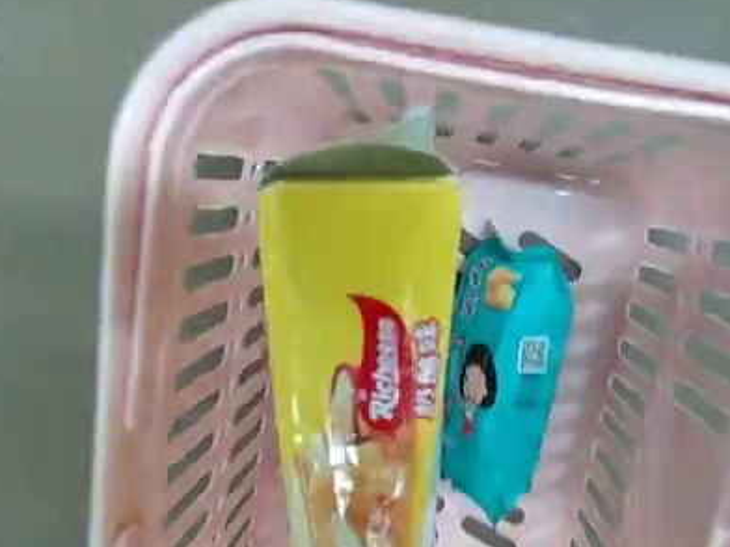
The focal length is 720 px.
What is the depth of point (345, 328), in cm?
11.5
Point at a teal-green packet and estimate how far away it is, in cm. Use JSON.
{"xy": [503, 374], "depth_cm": 29.8}
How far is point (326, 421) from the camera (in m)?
0.12
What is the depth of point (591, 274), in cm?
33.4
